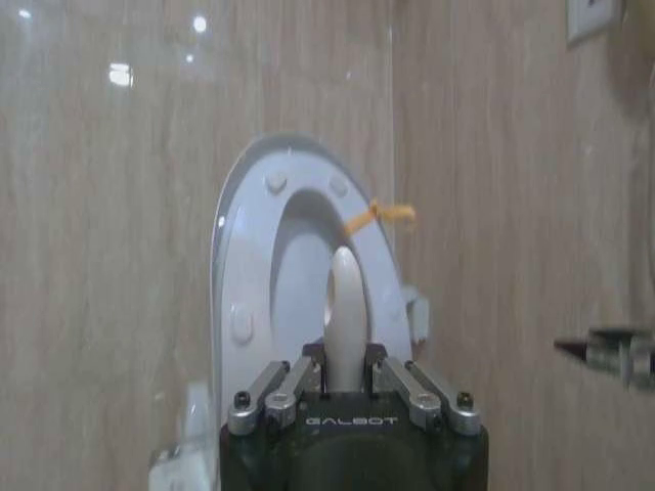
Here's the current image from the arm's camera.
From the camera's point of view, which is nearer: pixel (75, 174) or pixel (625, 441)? pixel (625, 441)
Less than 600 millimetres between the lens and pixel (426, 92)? no
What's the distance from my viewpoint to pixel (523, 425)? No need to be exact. 735 millimetres
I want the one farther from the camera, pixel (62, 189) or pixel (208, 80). pixel (208, 80)
